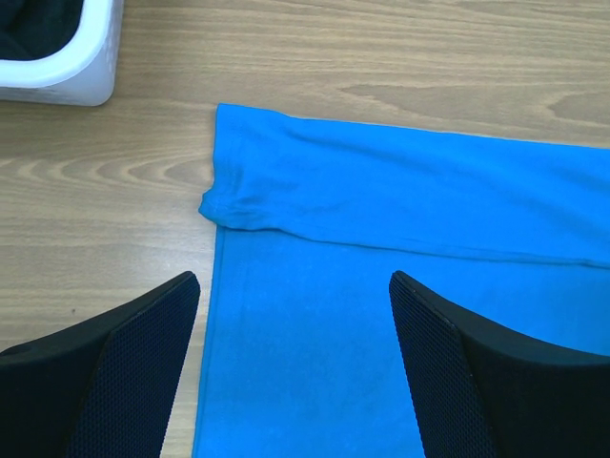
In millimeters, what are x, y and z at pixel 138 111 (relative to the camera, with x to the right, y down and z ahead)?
(-134, -98, 294)

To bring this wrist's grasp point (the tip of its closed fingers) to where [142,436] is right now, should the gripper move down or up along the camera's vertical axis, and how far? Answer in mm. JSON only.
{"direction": "down", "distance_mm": 39}

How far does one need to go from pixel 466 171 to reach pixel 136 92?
278mm

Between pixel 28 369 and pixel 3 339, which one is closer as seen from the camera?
pixel 28 369

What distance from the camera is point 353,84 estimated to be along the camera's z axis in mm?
317

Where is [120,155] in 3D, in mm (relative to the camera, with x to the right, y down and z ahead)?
(-145, -62, 288)

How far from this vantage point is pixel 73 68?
0.19 metres

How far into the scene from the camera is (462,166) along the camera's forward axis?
31.4 centimetres

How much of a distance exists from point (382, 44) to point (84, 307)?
323 mm

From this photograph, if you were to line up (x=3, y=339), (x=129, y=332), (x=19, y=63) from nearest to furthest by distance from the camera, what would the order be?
1. (x=129, y=332)
2. (x=19, y=63)
3. (x=3, y=339)

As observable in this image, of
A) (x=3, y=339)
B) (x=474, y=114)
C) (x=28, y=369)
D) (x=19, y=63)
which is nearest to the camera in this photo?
(x=28, y=369)

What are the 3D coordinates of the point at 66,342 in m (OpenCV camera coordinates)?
(-0.052, 0.023, 0.079)

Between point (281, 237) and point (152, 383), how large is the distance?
192 mm

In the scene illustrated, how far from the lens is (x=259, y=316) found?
28.2 cm

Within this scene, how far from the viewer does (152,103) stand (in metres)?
0.30

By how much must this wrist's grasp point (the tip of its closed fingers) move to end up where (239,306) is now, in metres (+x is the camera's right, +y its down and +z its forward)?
(-0.046, 0.038, 0.132)

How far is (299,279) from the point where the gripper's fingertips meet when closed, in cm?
14.1

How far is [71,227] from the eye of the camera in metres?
0.28

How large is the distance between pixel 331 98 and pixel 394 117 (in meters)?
0.06

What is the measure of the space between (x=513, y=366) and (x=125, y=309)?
9.3cm

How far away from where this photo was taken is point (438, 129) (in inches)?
12.61

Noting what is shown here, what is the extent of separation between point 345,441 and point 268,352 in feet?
0.29

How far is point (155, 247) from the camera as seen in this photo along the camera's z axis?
0.923 ft

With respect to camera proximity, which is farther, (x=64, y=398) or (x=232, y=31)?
(x=232, y=31)

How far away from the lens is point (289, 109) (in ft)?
1.01

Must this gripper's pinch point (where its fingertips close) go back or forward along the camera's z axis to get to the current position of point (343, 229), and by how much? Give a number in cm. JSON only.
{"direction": "forward", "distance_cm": 14.8}
